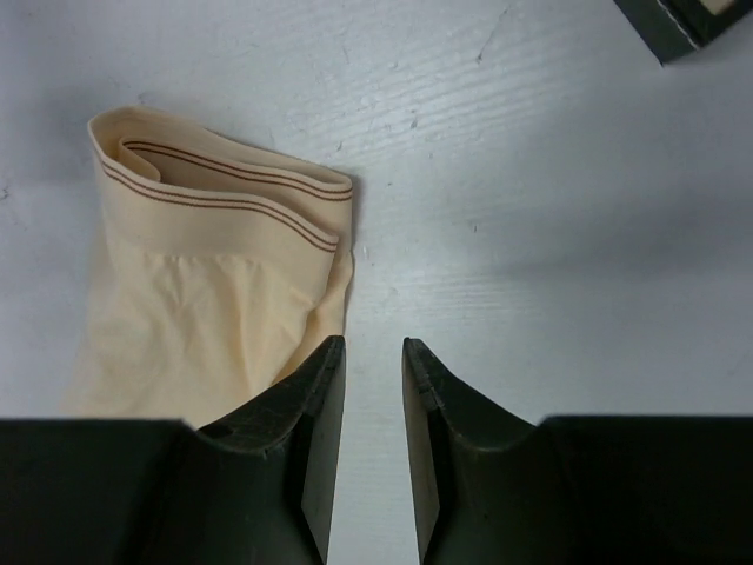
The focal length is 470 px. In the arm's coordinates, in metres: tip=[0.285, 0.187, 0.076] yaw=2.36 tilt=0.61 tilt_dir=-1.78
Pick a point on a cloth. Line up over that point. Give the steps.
Cloth: pixel (220, 276)
Spot straight below the gripper: (425, 267)
Offset right in the picture ≈ -0.100 m
Offset up in the picture ≈ -0.011 m
Picture right, in the arm's axes = (cos(yaw), sin(yaw)) = (cos(2.36), sin(2.36)) = (-0.710, 0.704)
Picture up, in the arm's axes = (-sin(yaw), cos(yaw)) = (-0.704, -0.710)
Move = offset right × picture right + offset up × picture up = -0.100 × (-0.710, 0.704) + (-0.011) × (-0.704, -0.710) = (0.079, -0.063) m
New position = tip + move = (0.285, 0.187) + (0.079, -0.063) = (0.364, 0.124) m
Length of the move = √(0.079² + (-0.063)²) = 0.101 m
Lined up before the move (within 0.02 m)? 0.101 ≥ 0.02, so no
